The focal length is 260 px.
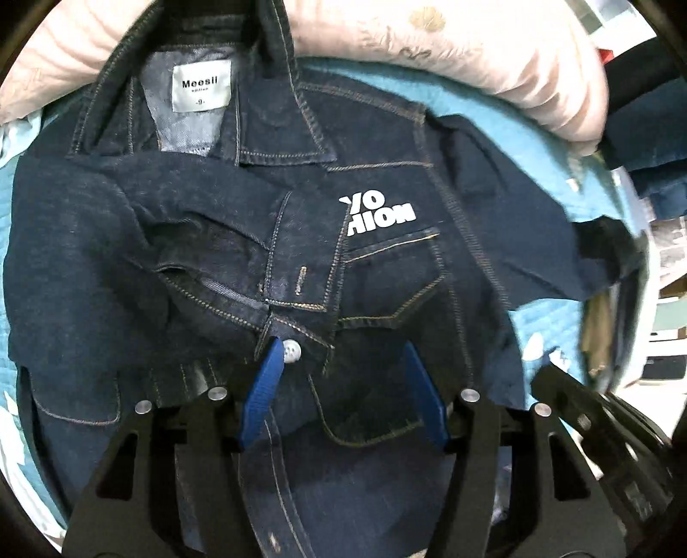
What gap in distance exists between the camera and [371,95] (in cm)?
20.6

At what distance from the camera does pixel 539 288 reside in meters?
0.25

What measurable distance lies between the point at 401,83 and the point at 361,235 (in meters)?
0.20

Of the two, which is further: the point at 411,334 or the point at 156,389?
the point at 411,334

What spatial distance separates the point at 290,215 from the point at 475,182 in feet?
0.60

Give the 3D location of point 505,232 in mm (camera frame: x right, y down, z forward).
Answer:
(168, -52, 233)

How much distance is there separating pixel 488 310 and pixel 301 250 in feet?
0.56

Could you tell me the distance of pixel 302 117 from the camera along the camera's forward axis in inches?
7.35

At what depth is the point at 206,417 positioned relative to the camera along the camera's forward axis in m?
0.06

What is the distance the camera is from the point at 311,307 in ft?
0.56

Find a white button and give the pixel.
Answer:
(292, 352)

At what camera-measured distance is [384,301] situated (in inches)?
7.58

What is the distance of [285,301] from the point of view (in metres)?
0.17

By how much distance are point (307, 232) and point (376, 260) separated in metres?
0.06

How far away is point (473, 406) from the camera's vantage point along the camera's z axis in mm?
66

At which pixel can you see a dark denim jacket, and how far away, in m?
[387, 275], 0.194 m

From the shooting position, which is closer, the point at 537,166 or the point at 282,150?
the point at 282,150

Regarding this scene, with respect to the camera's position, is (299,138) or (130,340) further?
(299,138)

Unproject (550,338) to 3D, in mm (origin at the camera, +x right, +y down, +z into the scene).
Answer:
(266, 71, 256)
